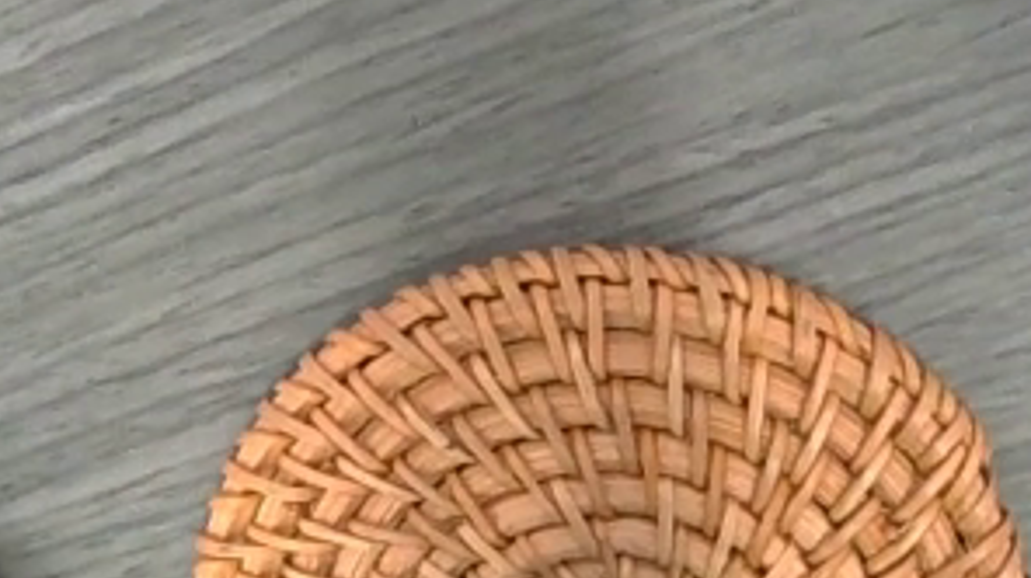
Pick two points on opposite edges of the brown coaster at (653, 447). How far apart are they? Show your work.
Actual size ≈ 8.9 cm
Edge pixels: (200, 550), (1022, 560)
Size in the image = sqrt((1022 - 200)^2 + (560 - 550)^2) = 822 px
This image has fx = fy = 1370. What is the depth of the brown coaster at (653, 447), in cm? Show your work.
Distance = focal length * actual size / size in the image = 1370 * 8.9 / 822 = 14.8 cm
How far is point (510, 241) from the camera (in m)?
0.15
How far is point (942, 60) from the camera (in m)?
0.14
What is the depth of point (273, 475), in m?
0.15
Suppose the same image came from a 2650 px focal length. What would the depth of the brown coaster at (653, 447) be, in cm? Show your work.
Distance = focal length * actual size / size in the image = 2650 * 8.9 / 822 = 28.7 cm
